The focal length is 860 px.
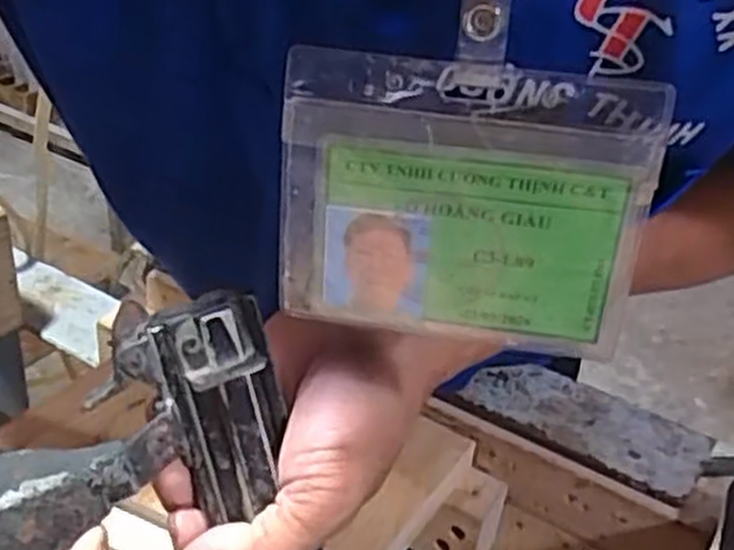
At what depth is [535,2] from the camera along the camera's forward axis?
0.223 metres

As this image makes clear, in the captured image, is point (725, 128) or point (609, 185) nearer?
point (609, 185)

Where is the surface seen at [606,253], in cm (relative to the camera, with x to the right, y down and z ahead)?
(6.6, -0.6, 24.3)

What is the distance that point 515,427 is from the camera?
0.487 m

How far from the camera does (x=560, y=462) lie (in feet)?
1.553

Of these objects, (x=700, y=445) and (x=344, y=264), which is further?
(x=700, y=445)

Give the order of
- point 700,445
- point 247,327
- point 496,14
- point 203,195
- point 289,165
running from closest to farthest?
point 496,14
point 289,165
point 247,327
point 203,195
point 700,445

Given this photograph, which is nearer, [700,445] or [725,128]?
[725,128]

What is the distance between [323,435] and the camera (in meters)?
0.317

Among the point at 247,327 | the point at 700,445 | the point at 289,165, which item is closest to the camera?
the point at 289,165

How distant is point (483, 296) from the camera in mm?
256

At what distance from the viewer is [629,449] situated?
1.569ft

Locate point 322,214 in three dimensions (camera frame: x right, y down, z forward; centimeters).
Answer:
(-1.3, -1.8, 25.1)

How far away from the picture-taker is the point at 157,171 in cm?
36.0

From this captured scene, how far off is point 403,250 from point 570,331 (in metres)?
0.055

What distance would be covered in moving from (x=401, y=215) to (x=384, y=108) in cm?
3.2

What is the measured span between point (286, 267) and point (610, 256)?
0.309 feet

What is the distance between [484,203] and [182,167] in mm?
151

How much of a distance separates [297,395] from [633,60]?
0.179 meters

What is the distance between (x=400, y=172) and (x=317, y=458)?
12.4 cm

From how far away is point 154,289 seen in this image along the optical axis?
596 mm

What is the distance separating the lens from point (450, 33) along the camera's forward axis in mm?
228

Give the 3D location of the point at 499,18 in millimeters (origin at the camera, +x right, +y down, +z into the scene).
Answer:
(33, -64, 218)
